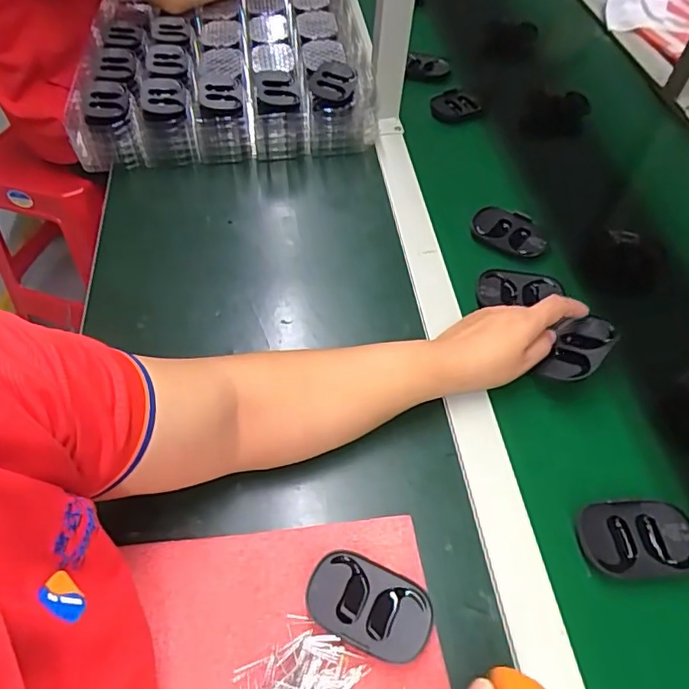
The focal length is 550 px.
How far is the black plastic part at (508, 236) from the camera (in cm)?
63.8
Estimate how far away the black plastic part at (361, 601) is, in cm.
39.4
